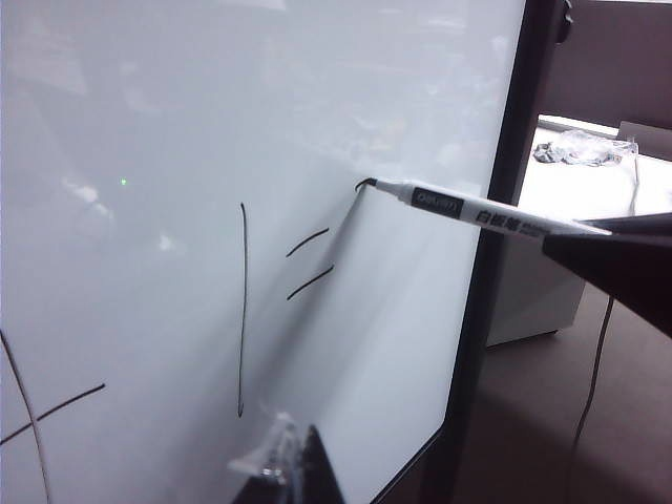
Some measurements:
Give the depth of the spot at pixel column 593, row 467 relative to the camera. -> 1.30 m.
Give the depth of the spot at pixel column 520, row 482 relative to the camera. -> 1.25 m.
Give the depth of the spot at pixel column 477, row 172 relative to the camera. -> 0.40 m.
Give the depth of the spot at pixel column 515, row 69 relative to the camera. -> 0.38 m.
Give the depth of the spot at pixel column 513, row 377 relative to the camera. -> 1.60 m.
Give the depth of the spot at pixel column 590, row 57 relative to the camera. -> 1.31 m.
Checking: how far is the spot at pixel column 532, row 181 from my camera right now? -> 1.05 m.
